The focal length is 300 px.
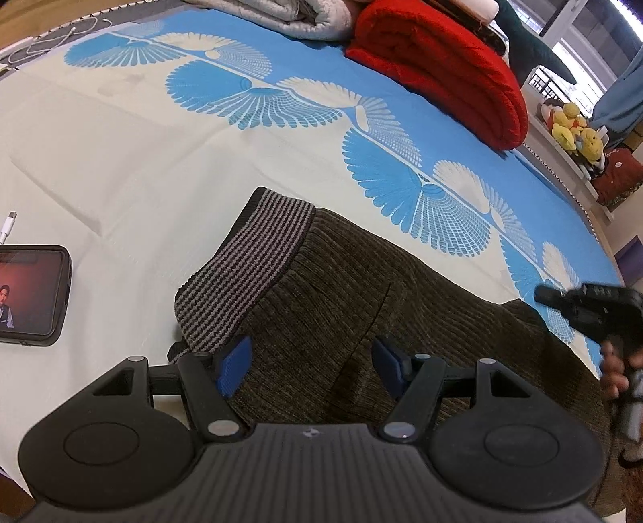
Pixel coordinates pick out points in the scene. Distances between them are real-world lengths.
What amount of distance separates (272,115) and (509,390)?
37.8 centimetres

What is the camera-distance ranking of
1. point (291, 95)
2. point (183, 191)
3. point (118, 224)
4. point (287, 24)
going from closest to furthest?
point (118, 224), point (183, 191), point (291, 95), point (287, 24)

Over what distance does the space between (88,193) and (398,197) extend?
340 mm

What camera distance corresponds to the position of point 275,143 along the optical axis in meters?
0.32

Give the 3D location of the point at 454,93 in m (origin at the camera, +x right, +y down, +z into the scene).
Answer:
(0.371, -0.463, 0.621)

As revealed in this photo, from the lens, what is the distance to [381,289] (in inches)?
8.17

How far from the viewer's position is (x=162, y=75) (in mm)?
323

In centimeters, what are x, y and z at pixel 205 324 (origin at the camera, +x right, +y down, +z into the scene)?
(-5.5, 2.7, 14.3)

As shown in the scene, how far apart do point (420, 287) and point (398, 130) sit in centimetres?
34.2

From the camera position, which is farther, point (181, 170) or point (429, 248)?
point (429, 248)

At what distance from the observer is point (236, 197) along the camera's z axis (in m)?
0.26

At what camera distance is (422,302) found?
245mm

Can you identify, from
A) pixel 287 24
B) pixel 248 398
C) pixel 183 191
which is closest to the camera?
pixel 248 398

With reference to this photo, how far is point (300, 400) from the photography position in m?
0.15

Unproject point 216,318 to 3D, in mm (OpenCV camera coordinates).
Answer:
(-49, 25, 144)

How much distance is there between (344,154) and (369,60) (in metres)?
0.49

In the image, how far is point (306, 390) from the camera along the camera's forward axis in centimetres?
15.8

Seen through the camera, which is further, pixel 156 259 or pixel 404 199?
pixel 404 199

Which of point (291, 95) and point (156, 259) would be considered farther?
point (291, 95)

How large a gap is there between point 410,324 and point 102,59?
22.90 inches

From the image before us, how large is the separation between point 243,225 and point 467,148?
0.64m

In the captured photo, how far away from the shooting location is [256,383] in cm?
14.5

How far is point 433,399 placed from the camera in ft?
0.24
